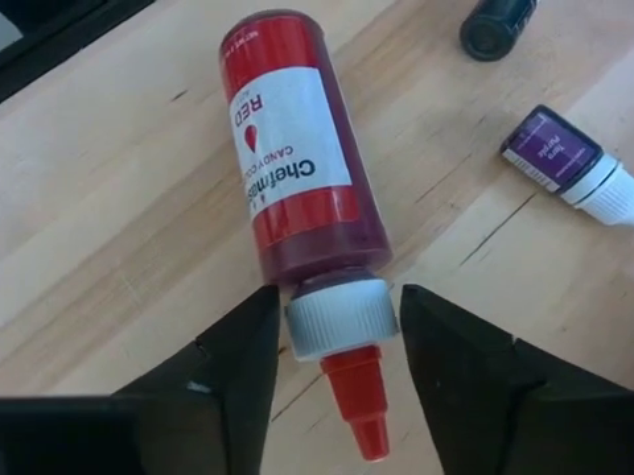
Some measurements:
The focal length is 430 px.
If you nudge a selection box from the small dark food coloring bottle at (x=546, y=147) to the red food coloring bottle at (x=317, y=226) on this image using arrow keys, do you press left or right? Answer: left
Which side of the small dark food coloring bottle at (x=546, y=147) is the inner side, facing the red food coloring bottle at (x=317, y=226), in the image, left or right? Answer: left
